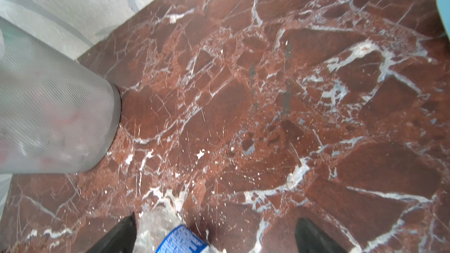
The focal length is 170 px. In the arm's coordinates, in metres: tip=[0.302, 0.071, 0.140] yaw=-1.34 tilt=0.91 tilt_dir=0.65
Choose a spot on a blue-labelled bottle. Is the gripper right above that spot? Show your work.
Blue-labelled bottle: pixel (176, 248)
Going straight down, the gripper lands at: (262, 205)
Gap right in the picture ≈ -0.088 m
Gap up in the picture ≈ -0.040 m
Picture right, in the arm's axes = (cos(yaw), sin(yaw)) = (cos(-1.34), sin(-1.34)) = (0.229, -0.973)
Picture up, in the arm's axes = (-sin(yaw), cos(yaw)) = (0.973, 0.229)
Move = gap right × picture right + gap up × picture up = -0.088 × (0.229, -0.973) + (-0.040) × (0.973, 0.229) = (-0.059, 0.076) m
Goal = tip + move = (0.302, 0.071) + (-0.059, 0.076) = (0.243, 0.147) m
Distance to move = √((-0.059)² + 0.076²) = 0.096 m
Lined up (within 0.02 m)? 0.096 ≥ 0.02, so no
